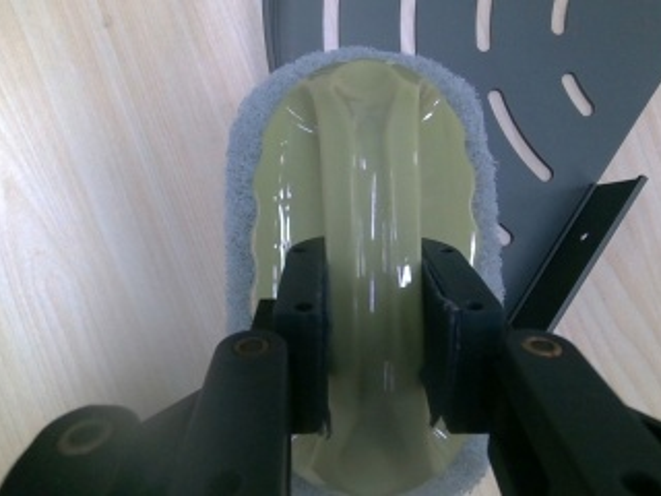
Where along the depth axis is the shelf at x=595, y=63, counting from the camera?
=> I'd estimate 9.3 in.
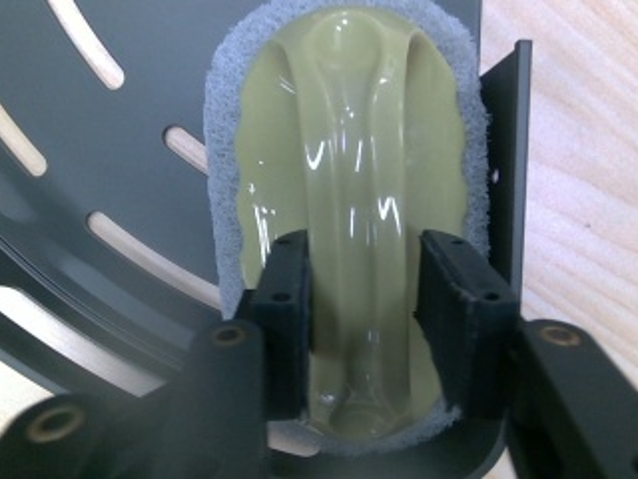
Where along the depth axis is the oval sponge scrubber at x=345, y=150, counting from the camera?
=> I'd estimate 3.4 in.
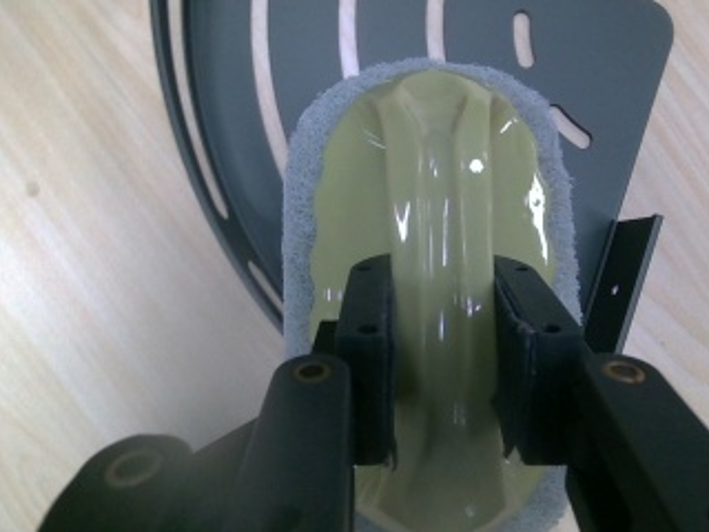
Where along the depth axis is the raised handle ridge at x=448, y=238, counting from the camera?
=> I'd estimate 3.4 in.
